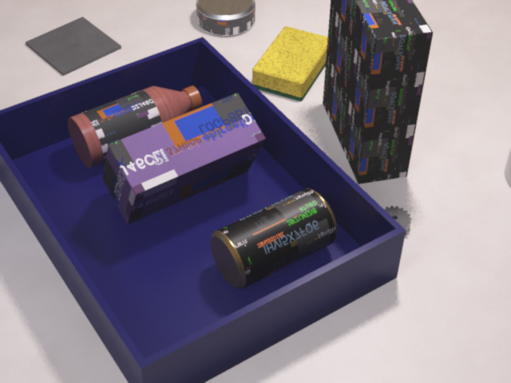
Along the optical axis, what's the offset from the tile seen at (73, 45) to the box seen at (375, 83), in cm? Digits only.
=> -29.2
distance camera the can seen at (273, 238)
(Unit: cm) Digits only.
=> 87.4
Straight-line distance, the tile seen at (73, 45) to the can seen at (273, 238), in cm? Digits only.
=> 49.8
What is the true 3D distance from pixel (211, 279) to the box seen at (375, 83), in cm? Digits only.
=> 27.1
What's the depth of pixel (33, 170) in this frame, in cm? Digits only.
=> 102.9
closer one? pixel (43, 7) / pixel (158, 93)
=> pixel (158, 93)
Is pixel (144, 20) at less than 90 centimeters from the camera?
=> nope
